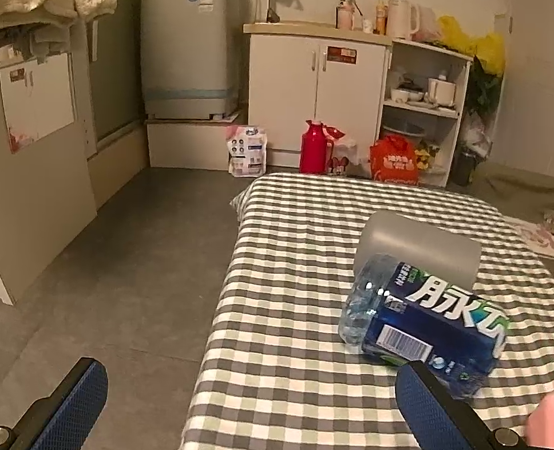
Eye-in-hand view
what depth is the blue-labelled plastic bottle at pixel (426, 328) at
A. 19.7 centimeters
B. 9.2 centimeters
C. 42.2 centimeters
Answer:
A.
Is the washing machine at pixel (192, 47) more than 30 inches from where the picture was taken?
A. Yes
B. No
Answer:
A.
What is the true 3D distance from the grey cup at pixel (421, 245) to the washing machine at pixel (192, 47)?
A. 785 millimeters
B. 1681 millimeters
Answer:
B.
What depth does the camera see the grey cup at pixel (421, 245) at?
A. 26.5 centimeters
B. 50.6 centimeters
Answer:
A.
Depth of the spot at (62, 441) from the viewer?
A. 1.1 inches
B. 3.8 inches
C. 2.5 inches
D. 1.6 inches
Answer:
C.
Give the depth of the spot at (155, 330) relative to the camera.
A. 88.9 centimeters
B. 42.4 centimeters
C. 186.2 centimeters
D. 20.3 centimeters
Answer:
A.
